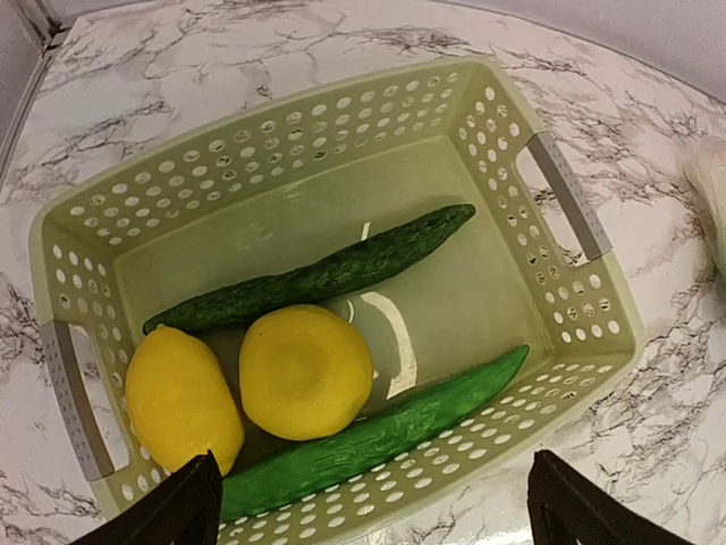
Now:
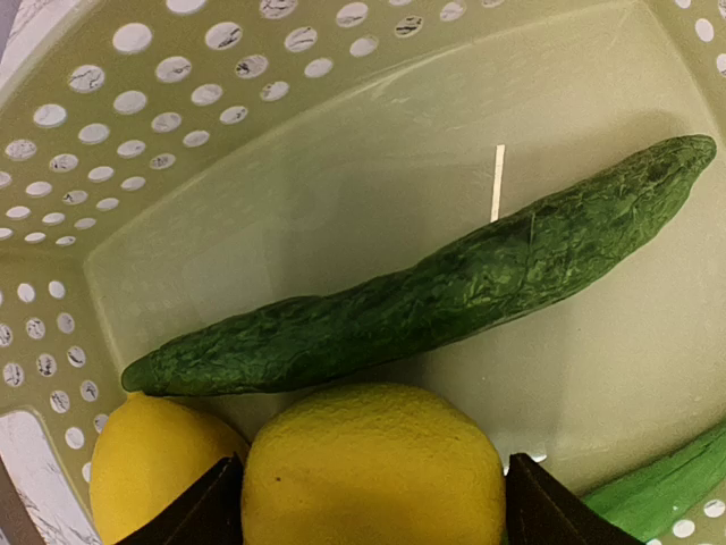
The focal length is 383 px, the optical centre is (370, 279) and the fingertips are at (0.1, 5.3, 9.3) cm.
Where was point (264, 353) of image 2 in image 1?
[248, 298]
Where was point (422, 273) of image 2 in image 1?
[321, 263]
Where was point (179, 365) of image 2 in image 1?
[196, 308]
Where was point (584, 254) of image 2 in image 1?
[392, 256]
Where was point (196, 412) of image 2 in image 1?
[200, 339]
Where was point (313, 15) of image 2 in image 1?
[259, 157]
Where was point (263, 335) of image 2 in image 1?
[247, 290]
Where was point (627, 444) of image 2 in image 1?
[446, 363]
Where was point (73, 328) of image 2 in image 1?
[109, 295]
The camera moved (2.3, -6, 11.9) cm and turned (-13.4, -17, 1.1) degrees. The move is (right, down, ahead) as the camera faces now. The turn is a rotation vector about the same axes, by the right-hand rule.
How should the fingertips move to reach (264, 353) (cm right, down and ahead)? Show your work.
In image 1: (248, 298)
Lens distortion: small
With the camera's turn undone = (248, 298) rotated by (13.4, 17, -1.1) degrees = (365, 209)
Parallax in y = 209 − 353 = -144 px
Pixels from centre = 209 − 279 = -70 px
Depth = (focal length × move down − pixels from centre × move ahead) / parallax = (383 × (-6) − (-70) × 11.9) / (-144) = (-2298 − (-833)) / (-144) = -1465 / (-144) = 10.2 cm
Right of the camera = (x − centre x) × depth / focal length = (264 − 370) × 10.2 / 383 = -2.8 cm
Down from the camera = (y − centre y) × depth / focal length = (353 − 279) × 10.2 / 383 = 2.0 cm
From the fingertips = (right, down, depth) − fingertips = (-2.8, 2.0, 10.2) − (0.1, 5.3, 9.3) = (-2.9, -3.3, 0.9) cm
If I closed now, would that point be between the fingertips? no
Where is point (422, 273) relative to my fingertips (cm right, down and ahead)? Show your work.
In image 1: (321, 263)
Lens distortion: small
With the camera's turn undone = (321, 263) rotated by (13.4, 17, -1.1) degrees = (435, 169)
Parallax in y = 169 − 273 = -104 px
Pixels from centre = 169 − 279 = -110 px
Depth = (focal length × move down − pixels from centre × move ahead) / parallax = (383 × (-6) − (-110) × 11.9) / (-104) = (-2298 − (-1309)) / (-104) = -989 / (-104) = 9.5 cm
Right of the camera = (x − centre x) × depth / focal length = (422 − 370) × 9.5 / 383 = 1.3 cm
Down from the camera = (y − centre y) × depth / focal length = (273 − 279) × 9.5 / 383 = -0.1 cm
From the fingertips = (right, down, depth) − fingertips = (1.3, -0.1, 9.5) − (0.1, 5.3, 9.3) = (1.2, -5.4, 0.2) cm
If I closed now, would that point be between the fingertips? no
